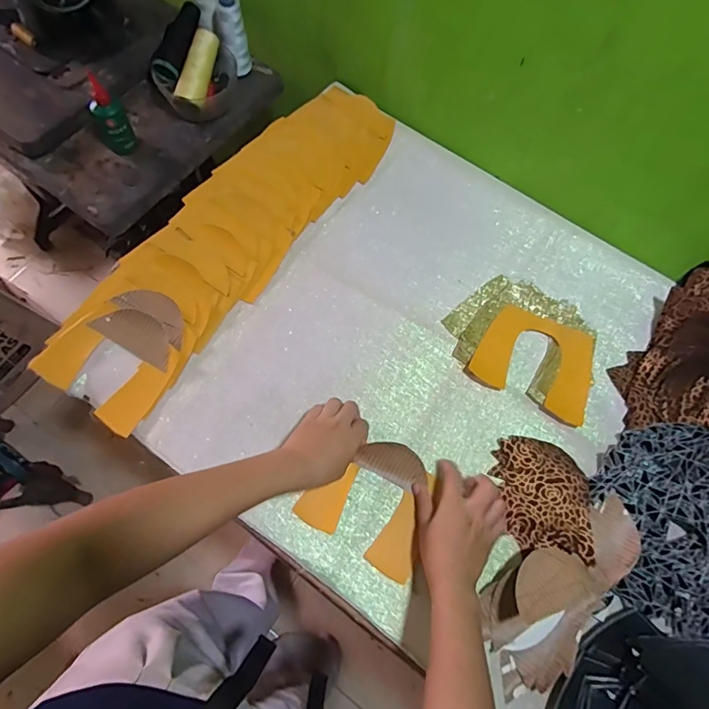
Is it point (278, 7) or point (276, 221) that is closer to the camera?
point (276, 221)

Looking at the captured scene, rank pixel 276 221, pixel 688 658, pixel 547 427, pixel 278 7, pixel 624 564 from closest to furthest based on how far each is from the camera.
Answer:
pixel 688 658
pixel 624 564
pixel 547 427
pixel 276 221
pixel 278 7

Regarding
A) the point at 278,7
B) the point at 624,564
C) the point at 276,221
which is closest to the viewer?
the point at 624,564

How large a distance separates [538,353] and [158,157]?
62.3 centimetres

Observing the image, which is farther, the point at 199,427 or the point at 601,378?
the point at 601,378

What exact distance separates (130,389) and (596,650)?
587 mm

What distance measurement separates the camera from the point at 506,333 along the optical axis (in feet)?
2.052

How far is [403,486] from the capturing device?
55.5 cm

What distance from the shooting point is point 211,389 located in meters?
0.587

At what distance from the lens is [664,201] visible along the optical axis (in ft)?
1.975

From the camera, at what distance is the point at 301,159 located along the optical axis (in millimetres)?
690

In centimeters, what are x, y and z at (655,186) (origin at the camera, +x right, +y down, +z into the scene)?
(36.9, -20.7, 59.4)

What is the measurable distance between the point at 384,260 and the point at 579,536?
41.8cm

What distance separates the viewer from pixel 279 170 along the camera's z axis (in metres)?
0.679

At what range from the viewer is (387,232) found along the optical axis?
2.259 ft

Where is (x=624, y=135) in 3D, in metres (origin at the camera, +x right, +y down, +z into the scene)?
(0.320, -0.260, 0.572)

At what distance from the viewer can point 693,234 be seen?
0.616 m

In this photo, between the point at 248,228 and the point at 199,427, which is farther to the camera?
the point at 248,228

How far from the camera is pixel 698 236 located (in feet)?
2.018

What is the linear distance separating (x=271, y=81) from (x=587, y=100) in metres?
0.481

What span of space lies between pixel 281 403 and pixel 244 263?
0.659 feet

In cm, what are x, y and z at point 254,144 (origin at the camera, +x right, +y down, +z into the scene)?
(-14.9, -30.9, 69.0)

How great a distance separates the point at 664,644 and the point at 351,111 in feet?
2.533
